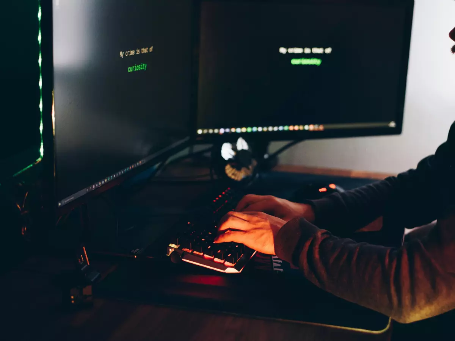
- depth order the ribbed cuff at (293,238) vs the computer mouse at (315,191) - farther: computer mouse
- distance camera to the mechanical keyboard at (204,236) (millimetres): 1444
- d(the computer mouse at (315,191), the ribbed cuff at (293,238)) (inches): 16.2
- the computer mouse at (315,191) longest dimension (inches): 4.8
